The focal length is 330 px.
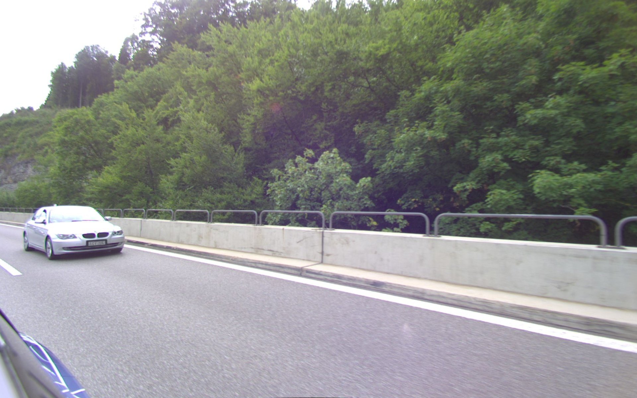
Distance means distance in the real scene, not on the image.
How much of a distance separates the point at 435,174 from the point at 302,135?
905cm

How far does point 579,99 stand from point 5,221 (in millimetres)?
40660

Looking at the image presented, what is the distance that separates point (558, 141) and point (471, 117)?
76.7 inches

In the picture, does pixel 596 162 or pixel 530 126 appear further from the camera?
pixel 530 126

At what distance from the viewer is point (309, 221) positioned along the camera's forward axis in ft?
39.2

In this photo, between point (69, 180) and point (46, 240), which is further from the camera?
point (69, 180)

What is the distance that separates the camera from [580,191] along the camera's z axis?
590 centimetres

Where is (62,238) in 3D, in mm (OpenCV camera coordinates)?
(-7730, 1224, 10183)

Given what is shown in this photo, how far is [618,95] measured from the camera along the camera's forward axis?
8.15 m

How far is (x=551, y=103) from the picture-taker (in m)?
6.71

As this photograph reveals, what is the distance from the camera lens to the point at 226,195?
13.0 meters

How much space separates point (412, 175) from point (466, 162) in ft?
5.68

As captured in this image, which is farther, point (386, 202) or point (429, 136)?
point (386, 202)

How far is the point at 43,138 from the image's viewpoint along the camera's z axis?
79.2 meters

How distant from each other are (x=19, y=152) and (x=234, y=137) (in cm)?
8602

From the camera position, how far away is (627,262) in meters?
4.02

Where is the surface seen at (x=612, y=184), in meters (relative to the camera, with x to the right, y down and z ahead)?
(5.58, -0.24, 6.17)

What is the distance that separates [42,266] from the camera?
8.18m

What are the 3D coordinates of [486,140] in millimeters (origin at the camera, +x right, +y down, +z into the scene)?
(3966, -1289, 7584)

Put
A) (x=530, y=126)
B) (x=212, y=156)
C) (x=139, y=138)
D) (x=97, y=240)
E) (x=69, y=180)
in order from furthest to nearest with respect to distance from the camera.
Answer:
(x=69, y=180) → (x=139, y=138) → (x=212, y=156) → (x=97, y=240) → (x=530, y=126)

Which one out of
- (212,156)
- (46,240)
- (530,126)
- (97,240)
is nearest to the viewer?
(530,126)

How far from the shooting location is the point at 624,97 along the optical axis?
25.0ft

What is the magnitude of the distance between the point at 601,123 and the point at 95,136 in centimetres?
4169
